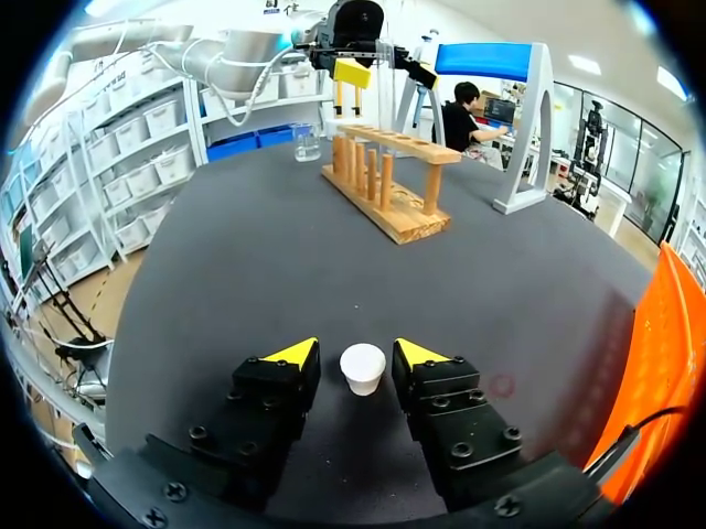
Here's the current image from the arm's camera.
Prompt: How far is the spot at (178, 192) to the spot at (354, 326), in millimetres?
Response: 2338 mm

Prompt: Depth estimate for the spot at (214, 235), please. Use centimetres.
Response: 24.7 cm

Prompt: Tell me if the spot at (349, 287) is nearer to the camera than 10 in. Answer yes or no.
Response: yes

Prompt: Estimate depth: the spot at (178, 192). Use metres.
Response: 1.638 m

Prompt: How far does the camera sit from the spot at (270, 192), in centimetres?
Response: 33.9 cm

